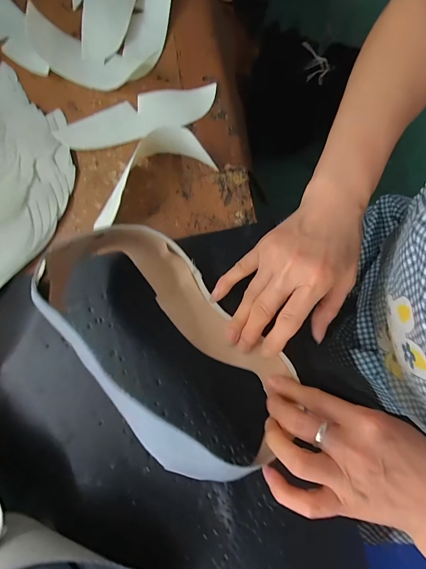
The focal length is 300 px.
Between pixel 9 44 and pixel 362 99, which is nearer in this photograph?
pixel 362 99

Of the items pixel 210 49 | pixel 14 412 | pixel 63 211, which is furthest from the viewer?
pixel 210 49

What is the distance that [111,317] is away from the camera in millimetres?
315

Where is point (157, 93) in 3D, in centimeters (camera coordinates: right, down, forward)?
(-6.8, -24.0, 37.3)

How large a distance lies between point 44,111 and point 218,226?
27.0 cm

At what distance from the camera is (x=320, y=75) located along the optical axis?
100.5 centimetres

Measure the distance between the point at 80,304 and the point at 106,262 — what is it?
0.161ft

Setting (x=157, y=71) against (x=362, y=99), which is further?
(x=157, y=71)

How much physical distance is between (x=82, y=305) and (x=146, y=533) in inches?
8.40

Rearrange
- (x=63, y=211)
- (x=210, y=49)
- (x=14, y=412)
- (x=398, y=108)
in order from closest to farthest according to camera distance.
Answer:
(x=398, y=108) → (x=14, y=412) → (x=63, y=211) → (x=210, y=49)

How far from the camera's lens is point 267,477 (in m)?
0.230

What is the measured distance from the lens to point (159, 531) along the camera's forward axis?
0.273 m

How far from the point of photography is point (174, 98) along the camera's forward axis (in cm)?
37.3

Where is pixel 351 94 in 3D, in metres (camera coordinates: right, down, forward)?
(0.136, -0.186, 0.281)

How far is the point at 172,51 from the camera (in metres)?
0.385

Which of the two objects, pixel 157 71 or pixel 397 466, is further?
pixel 157 71

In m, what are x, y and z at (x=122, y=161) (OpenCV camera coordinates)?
(-0.110, -0.150, 0.367)

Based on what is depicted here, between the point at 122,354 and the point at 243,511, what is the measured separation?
17.8 cm

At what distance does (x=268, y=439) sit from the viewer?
0.235 meters

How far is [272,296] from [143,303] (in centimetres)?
14.2

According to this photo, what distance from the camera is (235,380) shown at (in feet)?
0.993

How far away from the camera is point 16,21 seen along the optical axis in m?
0.409

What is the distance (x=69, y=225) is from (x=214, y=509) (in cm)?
32.8
